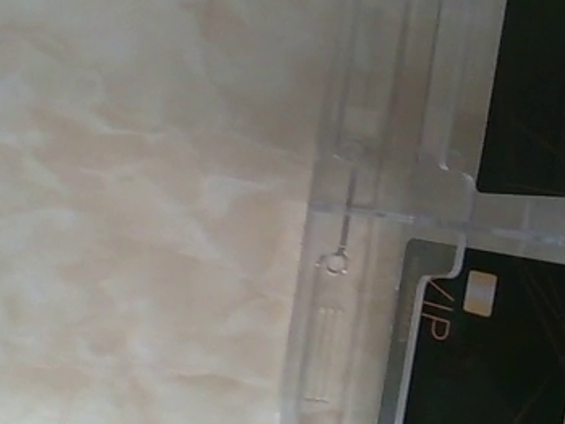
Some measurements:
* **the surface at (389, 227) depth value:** 21.2 cm
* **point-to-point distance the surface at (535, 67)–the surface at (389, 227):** 6.7 cm
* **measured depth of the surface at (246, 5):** 20.4 cm
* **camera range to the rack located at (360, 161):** 21.0 cm
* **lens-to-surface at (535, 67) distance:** 17.2 cm
